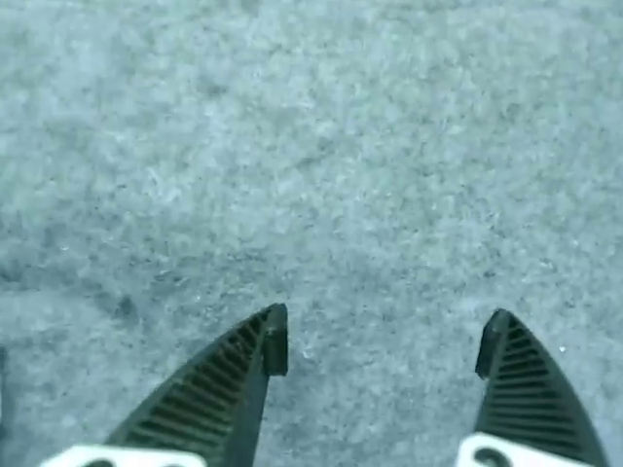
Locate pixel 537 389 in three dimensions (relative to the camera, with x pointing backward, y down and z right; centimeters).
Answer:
(-9.2, 3.3, 4.5)

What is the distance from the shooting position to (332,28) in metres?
0.147

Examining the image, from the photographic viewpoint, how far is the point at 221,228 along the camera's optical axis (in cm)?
13.8

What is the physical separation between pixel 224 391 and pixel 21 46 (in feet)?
0.424

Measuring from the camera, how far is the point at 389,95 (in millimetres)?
146

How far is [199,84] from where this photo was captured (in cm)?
14.2

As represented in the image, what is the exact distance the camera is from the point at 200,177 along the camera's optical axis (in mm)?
139

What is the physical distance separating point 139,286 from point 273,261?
4.1 cm

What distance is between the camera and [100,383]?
133 millimetres

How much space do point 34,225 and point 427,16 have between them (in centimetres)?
14.4

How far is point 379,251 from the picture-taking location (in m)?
0.142

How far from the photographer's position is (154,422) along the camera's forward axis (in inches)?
3.20

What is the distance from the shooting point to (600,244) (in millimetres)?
147

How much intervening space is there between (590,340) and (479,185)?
0.062 metres

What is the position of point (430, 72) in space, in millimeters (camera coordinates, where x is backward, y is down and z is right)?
(-148, -54, 37)

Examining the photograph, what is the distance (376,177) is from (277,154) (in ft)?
0.108

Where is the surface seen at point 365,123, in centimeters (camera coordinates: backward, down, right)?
(-14.5, -3.7, 1.4)

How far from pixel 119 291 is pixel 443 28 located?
13.6 cm
